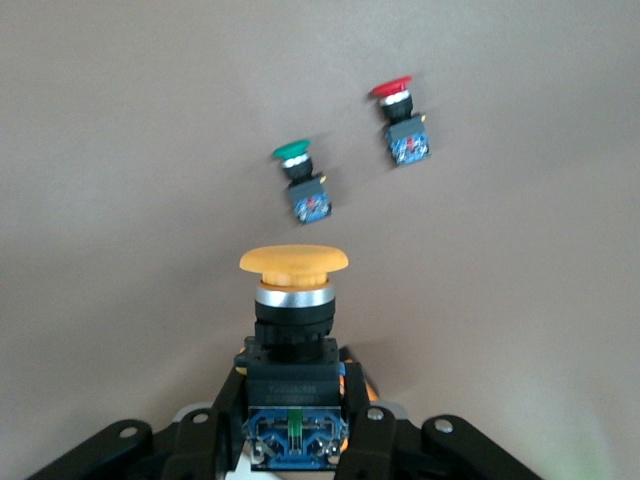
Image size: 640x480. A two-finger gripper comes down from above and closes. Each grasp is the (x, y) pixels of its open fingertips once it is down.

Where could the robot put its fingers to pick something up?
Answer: [[278, 190], [334, 170]]

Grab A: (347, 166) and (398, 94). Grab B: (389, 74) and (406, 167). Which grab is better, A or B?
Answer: B

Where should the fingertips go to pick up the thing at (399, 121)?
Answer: [[371, 133], [429, 111]]

